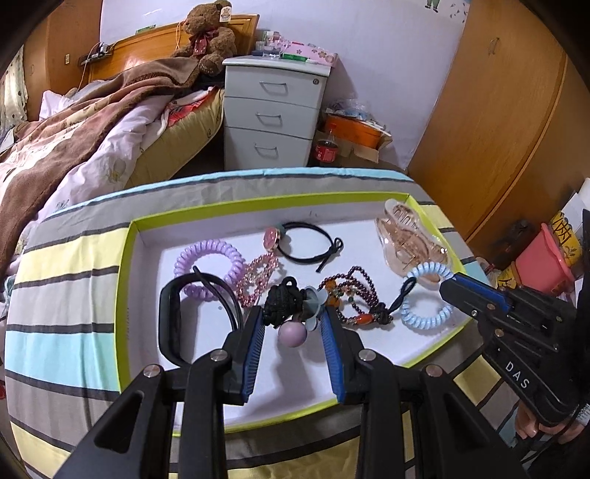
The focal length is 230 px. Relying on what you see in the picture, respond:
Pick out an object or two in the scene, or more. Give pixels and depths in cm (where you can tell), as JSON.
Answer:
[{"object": "dark bead bracelet", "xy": [354, 295]}, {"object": "white drawer cabinet", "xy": [273, 114], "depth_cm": 77.6}, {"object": "lilac ball", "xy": [292, 335], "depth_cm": 11.1}, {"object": "wooden wardrobe", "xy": [497, 129]}, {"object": "black headband", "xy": [173, 317], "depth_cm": 12.5}, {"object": "cola bottle", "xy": [326, 147], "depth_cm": 95.3}]

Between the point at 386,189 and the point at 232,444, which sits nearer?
the point at 232,444

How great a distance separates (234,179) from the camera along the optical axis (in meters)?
0.240

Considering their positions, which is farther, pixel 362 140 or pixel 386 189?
pixel 362 140

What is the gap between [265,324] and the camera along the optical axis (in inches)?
4.55

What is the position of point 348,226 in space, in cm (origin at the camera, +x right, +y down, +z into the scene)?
(5.8, -2.8, 22.3)

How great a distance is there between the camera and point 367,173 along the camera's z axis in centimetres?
30.2

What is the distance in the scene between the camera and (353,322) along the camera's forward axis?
0.151 meters

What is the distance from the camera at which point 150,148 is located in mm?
518

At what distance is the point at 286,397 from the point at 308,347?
3.8cm

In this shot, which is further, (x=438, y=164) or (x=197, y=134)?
(x=438, y=164)

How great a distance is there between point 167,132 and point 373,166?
0.972 meters

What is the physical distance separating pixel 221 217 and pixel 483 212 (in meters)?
0.774

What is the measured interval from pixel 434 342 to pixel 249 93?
3.066 feet

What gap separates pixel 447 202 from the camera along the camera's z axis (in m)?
0.772

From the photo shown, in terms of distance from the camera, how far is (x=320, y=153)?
97.3cm

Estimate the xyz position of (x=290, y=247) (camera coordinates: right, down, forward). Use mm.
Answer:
(-1, -5, 194)

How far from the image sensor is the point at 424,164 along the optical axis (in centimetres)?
102.2
